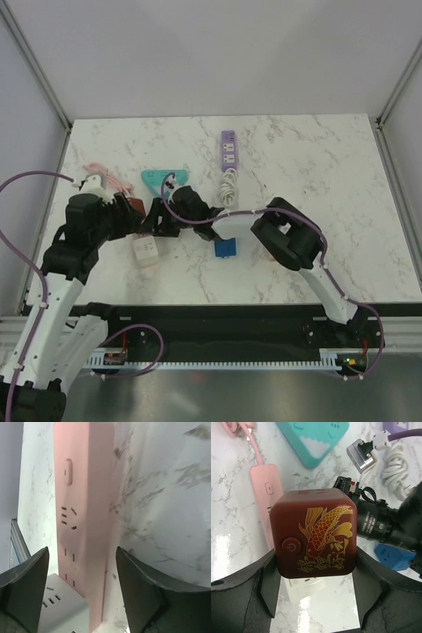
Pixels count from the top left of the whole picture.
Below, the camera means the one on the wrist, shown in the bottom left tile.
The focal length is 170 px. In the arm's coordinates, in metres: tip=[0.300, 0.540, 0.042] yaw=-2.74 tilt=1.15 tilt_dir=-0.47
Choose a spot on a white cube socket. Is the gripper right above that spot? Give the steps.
White cube socket: pixel (61, 607)
Going straight down, the gripper lands at: (82, 551)
Offset right in the picture ≈ 0.001 m
Offset up in the picture ≈ -0.043 m
Picture right, in the arm's axes = (cos(yaw), sin(yaw)) = (cos(-2.74), sin(-2.74)) = (-0.920, -0.391)
Picture up, in the arm's axes = (-sin(yaw), cos(yaw)) = (0.391, -0.920)
Move = offset right × picture right + offset up × picture up = 0.001 × (-0.920, -0.391) + (-0.043) × (0.391, -0.920) = (-0.018, 0.039) m
Goal = tip + move = (0.300, 0.540) + (-0.018, 0.039) = (0.282, 0.579) m
Length of the move = √((-0.018)² + 0.039²) = 0.043 m
Lined up (within 0.02 m)? 0.043 ≥ 0.02, so no
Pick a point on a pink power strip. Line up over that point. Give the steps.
Pink power strip: pixel (85, 488)
Going straight down, the gripper lands at: (82, 551)
Offset right in the picture ≈ 0.026 m
Offset up in the picture ≈ 0.050 m
Picture right, in the arm's axes = (cos(yaw), sin(yaw)) = (cos(-2.74), sin(-2.74)) = (-0.920, -0.391)
Picture up, in the arm's axes = (-sin(yaw), cos(yaw)) = (0.391, -0.920)
Move = offset right × picture right + offset up × picture up = 0.026 × (-0.920, -0.391) + 0.050 × (0.391, -0.920) = (-0.004, -0.056) m
Goal = tip + move = (0.300, 0.540) + (-0.004, -0.056) = (0.296, 0.484) m
Length of the move = √((-0.004)² + (-0.056)²) = 0.056 m
Already lined up (within 0.02 m)? 0.056 ≥ 0.02, so no
